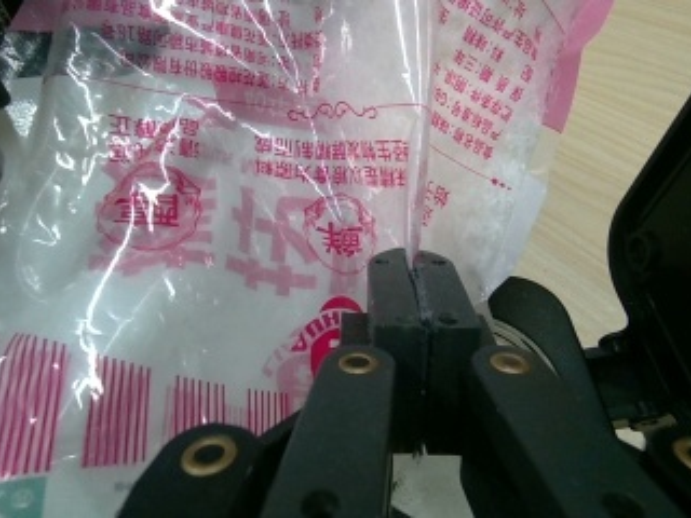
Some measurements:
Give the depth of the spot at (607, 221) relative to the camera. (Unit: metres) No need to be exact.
around 0.24m
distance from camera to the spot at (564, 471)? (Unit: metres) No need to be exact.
around 0.05m
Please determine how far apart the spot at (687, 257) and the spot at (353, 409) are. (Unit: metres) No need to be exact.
around 0.09m
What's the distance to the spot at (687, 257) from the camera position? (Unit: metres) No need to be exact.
around 0.10m
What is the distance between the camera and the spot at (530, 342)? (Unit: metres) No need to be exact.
around 0.11m
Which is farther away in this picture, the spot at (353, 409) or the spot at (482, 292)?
the spot at (482, 292)
